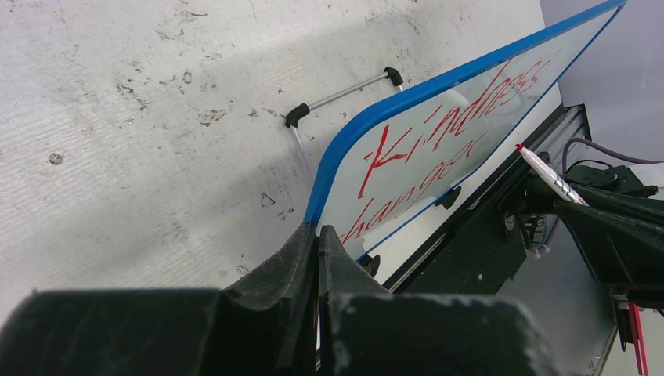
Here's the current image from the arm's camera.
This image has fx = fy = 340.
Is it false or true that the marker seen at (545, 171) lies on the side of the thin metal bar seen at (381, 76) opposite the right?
false
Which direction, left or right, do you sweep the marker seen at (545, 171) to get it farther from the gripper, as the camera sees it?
right
